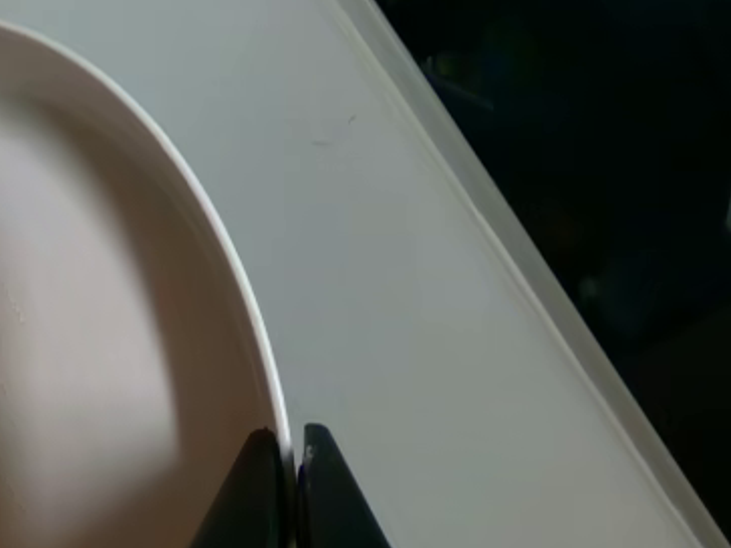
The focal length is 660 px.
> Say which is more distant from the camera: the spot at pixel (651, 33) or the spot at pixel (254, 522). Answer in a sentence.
Comparing the spot at pixel (651, 33) with the spot at pixel (254, 522), the object at greater depth is the spot at pixel (651, 33).
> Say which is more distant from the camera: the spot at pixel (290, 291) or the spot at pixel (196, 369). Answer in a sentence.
Comparing the spot at pixel (290, 291) with the spot at pixel (196, 369), the object at greater depth is the spot at pixel (290, 291).
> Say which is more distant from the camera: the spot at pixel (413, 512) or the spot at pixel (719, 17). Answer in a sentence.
Comparing the spot at pixel (413, 512) with the spot at pixel (719, 17), the object at greater depth is the spot at pixel (413, 512).
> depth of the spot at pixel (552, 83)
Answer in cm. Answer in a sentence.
The distance between the lens and the spot at pixel (552, 83) is 48.7 centimeters.
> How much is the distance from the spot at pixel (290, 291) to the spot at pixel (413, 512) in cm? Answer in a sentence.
distance from the spot at pixel (290, 291) to the spot at pixel (413, 512) is roughly 23.8 centimeters
